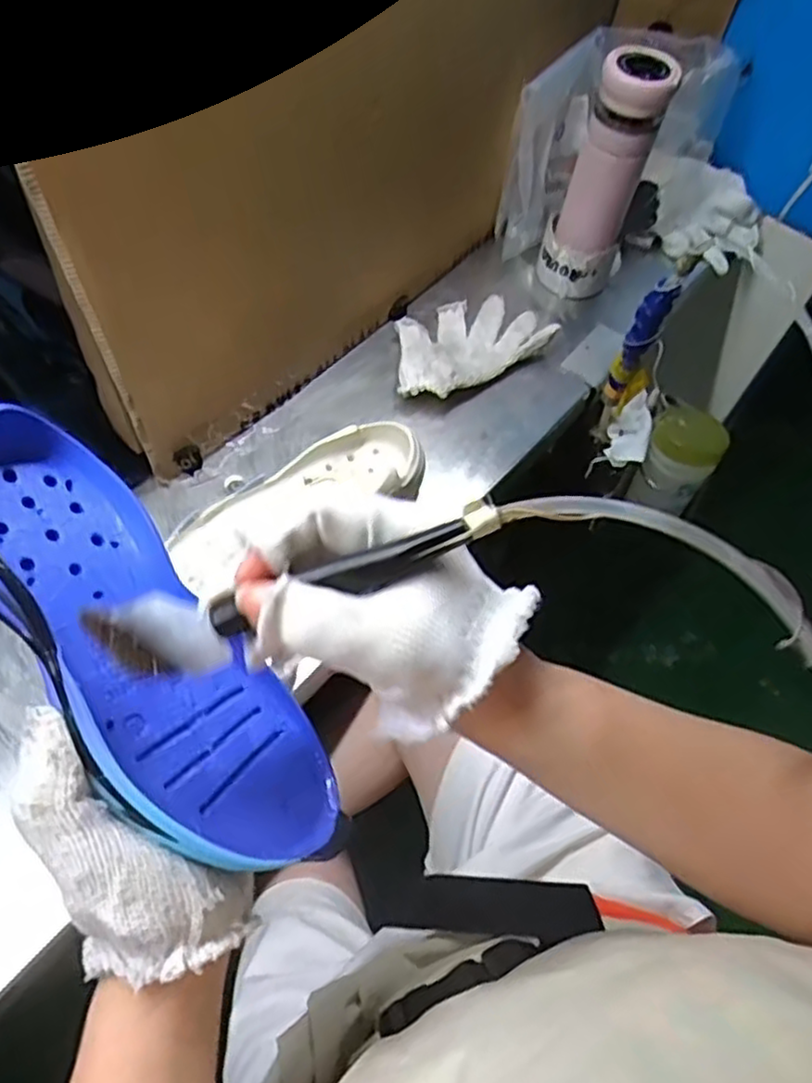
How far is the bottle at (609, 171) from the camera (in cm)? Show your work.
Opposite edges: (651, 47), (559, 296)
Physical size across the line of sight ~ 26.7 cm
Size in the image = sqrt((651 - 559)**2 + (296 - 47)**2) = 265 px
Focal length ~ 720 px
Distance = focal length * physical size / size in the image = 720 * 26.7 / 265 = 72.5 cm
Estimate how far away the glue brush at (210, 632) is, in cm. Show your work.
Opposite edges: (90, 635), (500, 523)
Physical size across the line of sight ~ 15.9 cm
Size in the image = sqrt((500 - 90)**2 + (635 - 523)**2) = 425 px
Distance = focal length * physical size / size in the image = 720 * 15.9 / 425 = 26.9 cm
